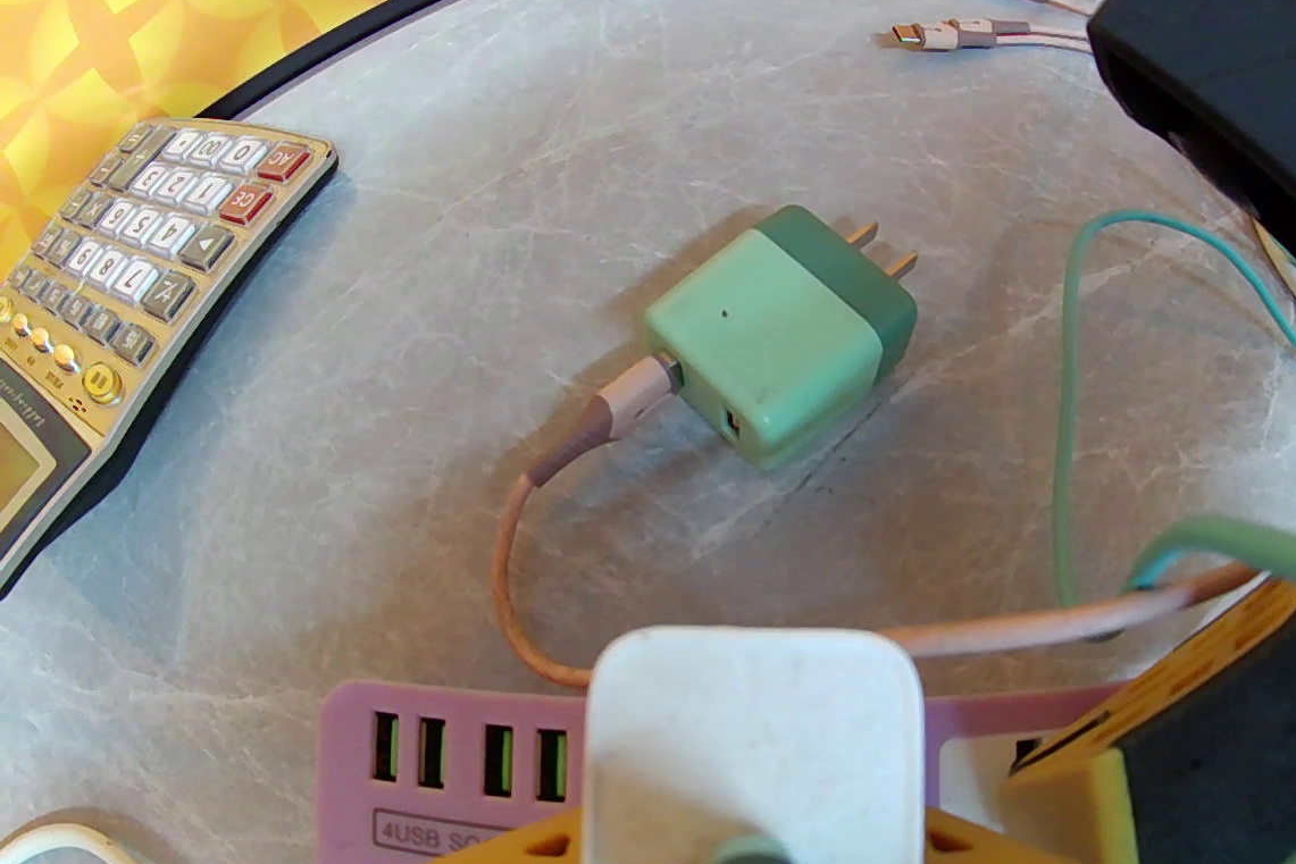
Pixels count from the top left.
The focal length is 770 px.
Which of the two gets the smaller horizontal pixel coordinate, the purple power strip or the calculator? The calculator.
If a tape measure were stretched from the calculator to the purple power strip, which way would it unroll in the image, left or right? Right.
